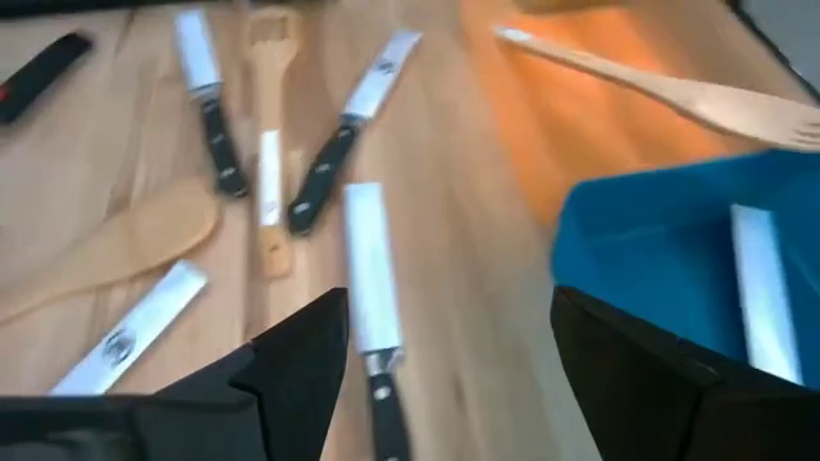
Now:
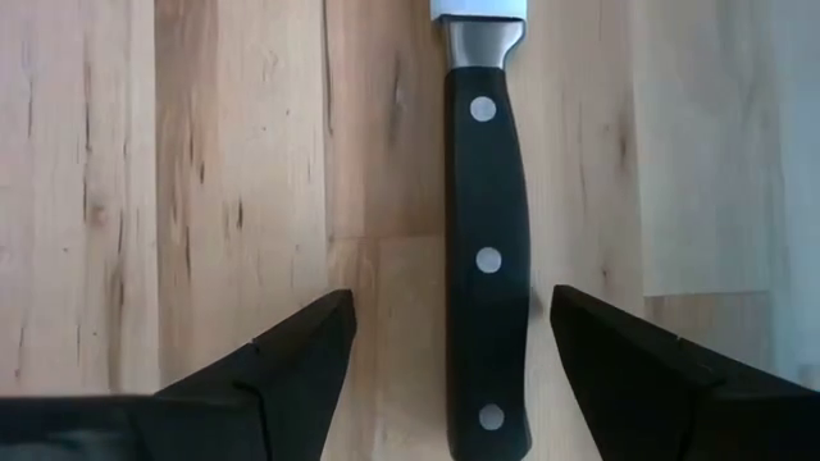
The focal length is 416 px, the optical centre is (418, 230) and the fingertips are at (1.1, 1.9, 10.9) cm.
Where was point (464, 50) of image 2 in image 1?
[374, 367]
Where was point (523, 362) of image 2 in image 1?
out of view
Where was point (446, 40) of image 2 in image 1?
[365, 363]
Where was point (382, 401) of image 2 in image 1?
out of view
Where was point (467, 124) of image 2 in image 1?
[377, 401]
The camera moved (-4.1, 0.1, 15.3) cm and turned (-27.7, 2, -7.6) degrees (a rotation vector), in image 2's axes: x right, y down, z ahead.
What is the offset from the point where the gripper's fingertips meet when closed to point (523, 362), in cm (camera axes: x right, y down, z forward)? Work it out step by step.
In image 1: out of view, so can't triangulate
Depth ≈ 9.2 cm
Right of the camera = (x - centre x) * depth / focal length = (523 - 418) * 9.2 / 416 = 2.3 cm
Down from the camera = (y - centre y) * depth / focal length = (362 - 230) * 9.2 / 416 = 2.9 cm
From the fingertips = (right, down, depth) - fingertips = (2.3, 2.9, 9.2) - (1.1, 1.9, 10.9) = (1.2, 1.0, -1.7) cm
Between the fingers? yes
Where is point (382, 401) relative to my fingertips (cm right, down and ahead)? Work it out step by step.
In image 1: out of view, so can't triangulate
Depth ≈ 10.5 cm
Right of the camera = (x - centre x) * depth / focal length = (382 - 418) * 10.5 / 416 = -0.9 cm
Down from the camera = (y - centre y) * depth / focal length = (401 - 230) * 10.5 / 416 = 4.3 cm
From the fingertips = (right, down, depth) - fingertips = (-0.9, 4.3, 10.5) - (1.1, 1.9, 10.9) = (-2.0, 2.4, -0.4) cm
Between the fingers? no
